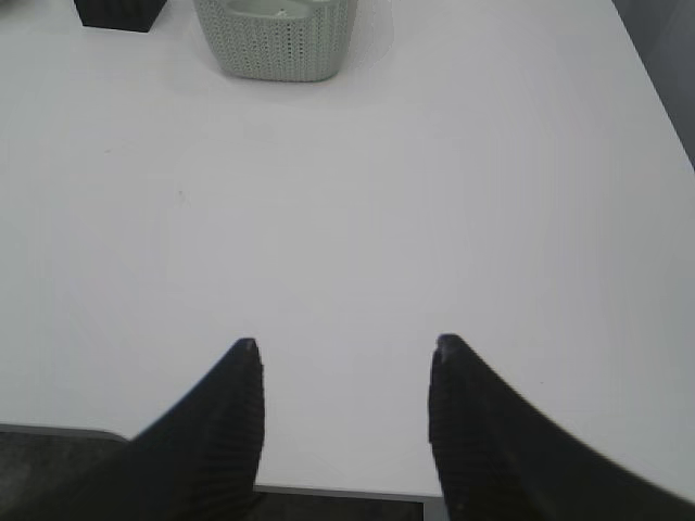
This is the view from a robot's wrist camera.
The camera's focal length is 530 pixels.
How does the arm need to move the fingertips, in the gripper frame, to reach the pen holder @ [280, 40]?
[1] right: 5 centimeters, up: 4 centimeters and forward: 42 centimeters
[2] right: 5 centimeters, down: 4 centimeters and forward: 42 centimeters
[3] left: 5 centimeters, down: 4 centimeters and forward: 42 centimeters
[4] left: 5 centimeters, up: 4 centimeters and forward: 42 centimeters
Answer: 4
